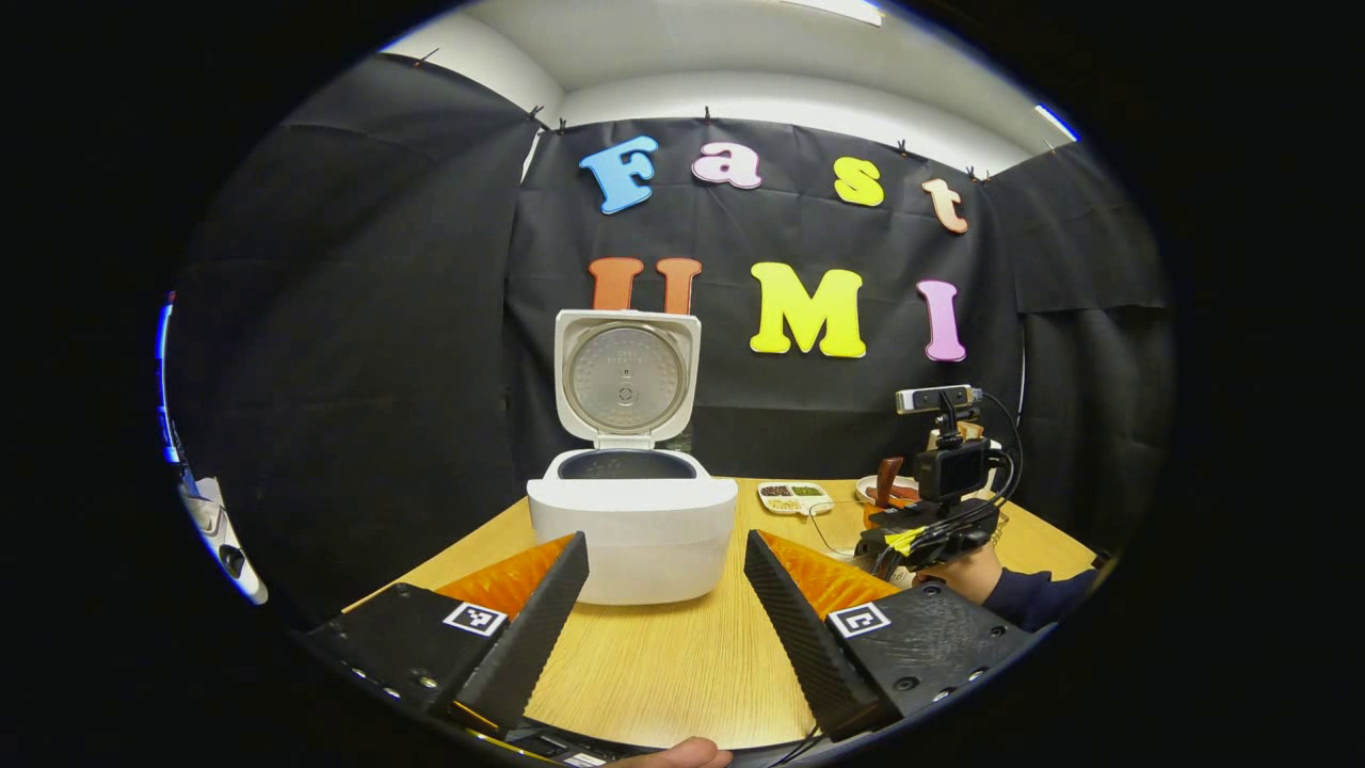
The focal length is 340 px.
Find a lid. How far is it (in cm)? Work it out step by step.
Position in the image: (623, 348)
Edges: (556, 377), (695, 380)
Apparent size = sqrt((695 - 556)^2 + (380 - 377)^2) = 139 px
Real size ≈ 22.2 cm
Distance = focal length * real size / apparent size = 340 * 22.2 / 139 = 54.3 cm
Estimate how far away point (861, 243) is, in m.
0.84
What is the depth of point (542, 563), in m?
0.11
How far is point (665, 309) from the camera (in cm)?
89.5
